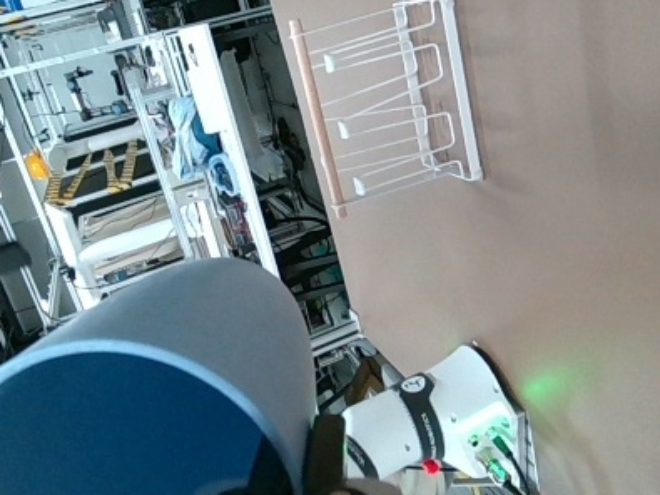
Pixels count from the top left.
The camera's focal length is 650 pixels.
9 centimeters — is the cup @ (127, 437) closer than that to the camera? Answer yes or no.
no
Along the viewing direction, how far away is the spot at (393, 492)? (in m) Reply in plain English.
The spot at (393, 492) sits 0.138 meters from the camera.
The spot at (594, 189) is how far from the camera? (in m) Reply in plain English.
The spot at (594, 189) is at a depth of 0.627 meters.
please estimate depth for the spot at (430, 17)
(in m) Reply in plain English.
The depth of the spot at (430, 17) is 0.797 meters.
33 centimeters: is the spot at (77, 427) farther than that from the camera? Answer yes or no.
no
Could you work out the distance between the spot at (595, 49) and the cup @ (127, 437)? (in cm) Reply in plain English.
The 3D distance between the spot at (595, 49) and the cup @ (127, 437) comes to 52.1 centimeters.
